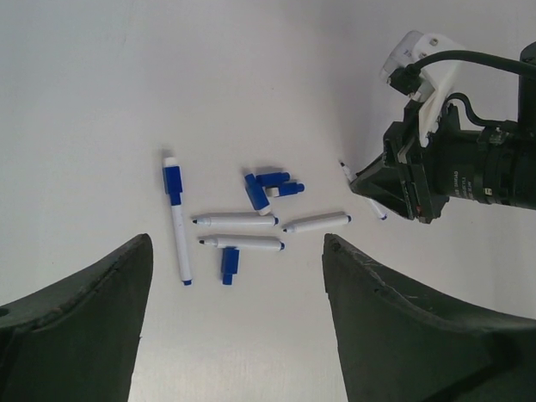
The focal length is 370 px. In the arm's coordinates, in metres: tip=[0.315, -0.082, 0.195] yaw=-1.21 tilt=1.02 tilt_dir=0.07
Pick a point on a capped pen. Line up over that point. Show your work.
Capped pen: pixel (175, 221)
Going straight down, the gripper lands at: (147, 232)
Offset right in the image: about 0.023 m
Offset up in the image: about 0.010 m
Image right, in the arm's axes = (cos(yaw), sin(yaw)) = (cos(-1.21), sin(-1.21)) = (0.353, -0.936)
Image up, in the arm's axes = (-sin(yaw), cos(yaw)) = (0.936, 0.353)
Move = offset right * image right + offset up * image up = 0.023 * (0.353, -0.936) + 0.010 * (0.936, 0.353) = (0.017, -0.018) m
New position = tip + move = (0.315, -0.082) + (0.017, -0.018) = (0.332, -0.100) m
Distance to move = sqrt(0.017^2 + (-0.018)^2) = 0.025 m
Already lined up (within 0.02 m)? 0.025 >= 0.02, so no
